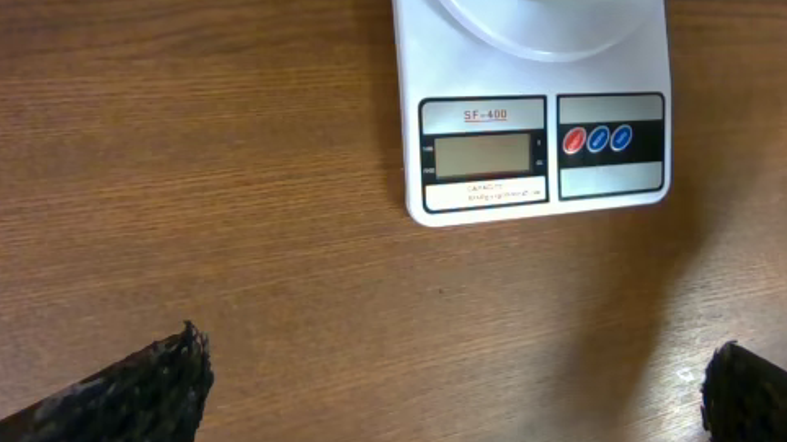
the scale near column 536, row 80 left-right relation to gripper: right
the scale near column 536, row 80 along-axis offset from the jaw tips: 0.195 m
